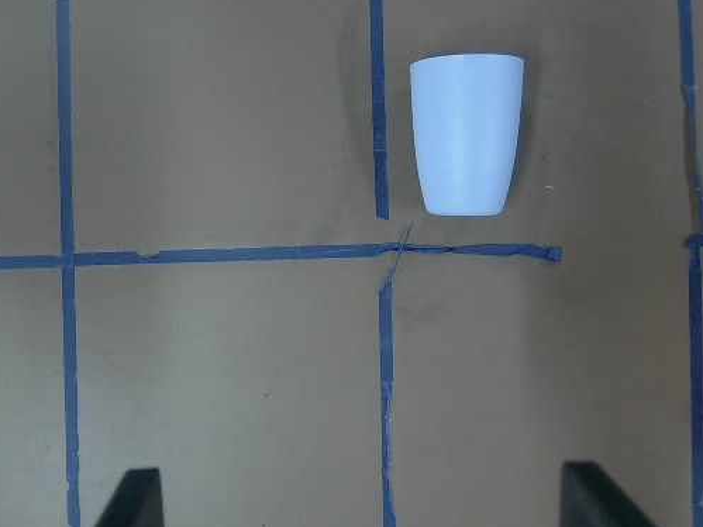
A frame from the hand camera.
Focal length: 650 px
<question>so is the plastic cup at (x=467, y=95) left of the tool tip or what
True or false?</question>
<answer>false</answer>
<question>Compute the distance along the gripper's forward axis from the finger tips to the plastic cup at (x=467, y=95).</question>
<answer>29.2 cm</answer>
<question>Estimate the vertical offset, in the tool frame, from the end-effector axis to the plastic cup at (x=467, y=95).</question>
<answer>12.8 cm up</answer>
